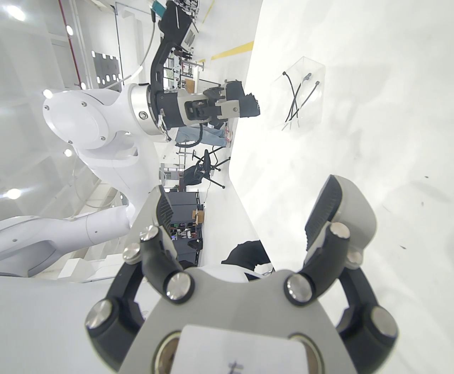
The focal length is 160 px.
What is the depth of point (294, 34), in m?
0.313
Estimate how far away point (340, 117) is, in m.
0.217
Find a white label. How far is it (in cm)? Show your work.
Location: (205, 350)
Edge pixels: (177, 349), (304, 349)
Size in the image = 304 - 177 = 127 px
Real size ≈ 3.4 cm
Distance from the camera = focal length · real size / size in the image = 160 · 3.4 / 127 = 4.3 cm
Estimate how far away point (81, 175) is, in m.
5.132
